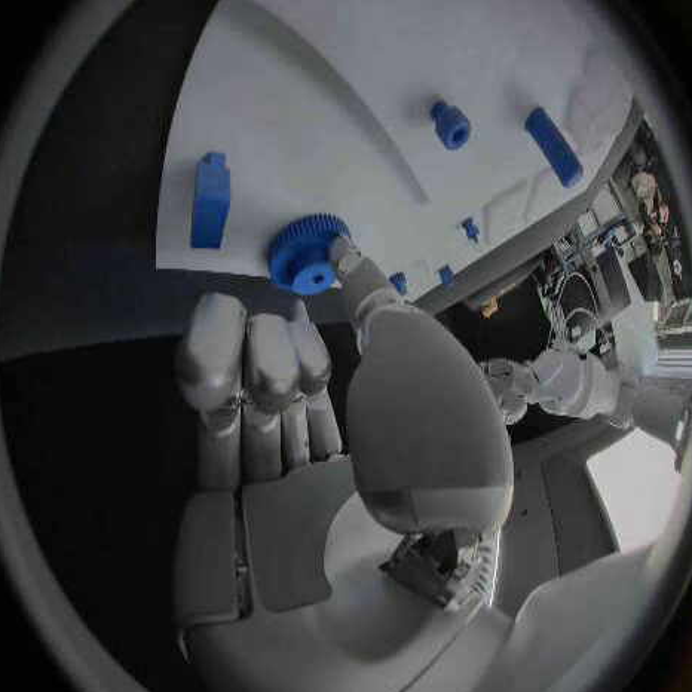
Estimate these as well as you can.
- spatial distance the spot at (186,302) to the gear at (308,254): 11.0 cm.
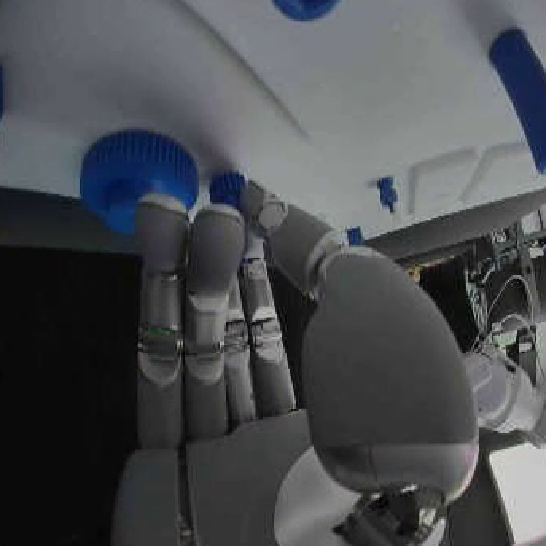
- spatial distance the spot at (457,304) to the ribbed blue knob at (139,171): 300.8 cm.
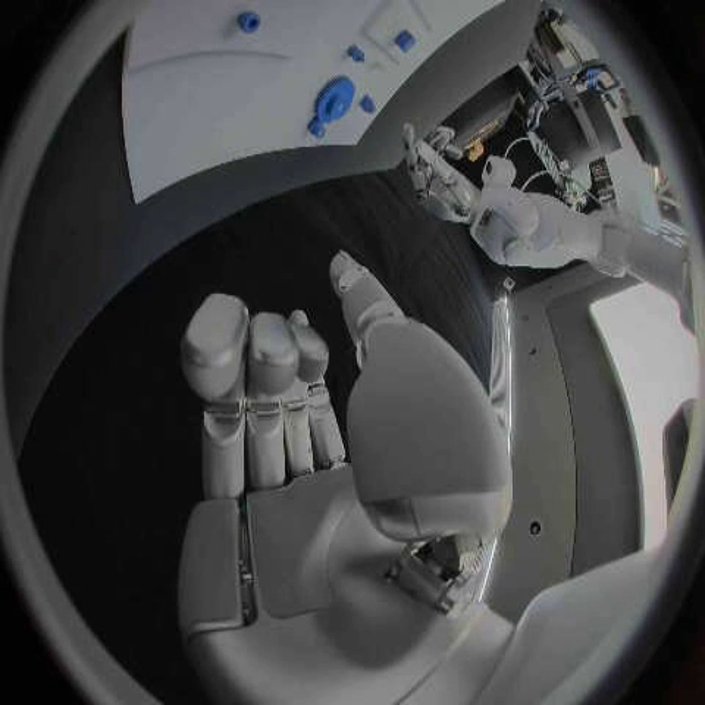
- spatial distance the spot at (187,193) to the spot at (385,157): 59.3 cm.
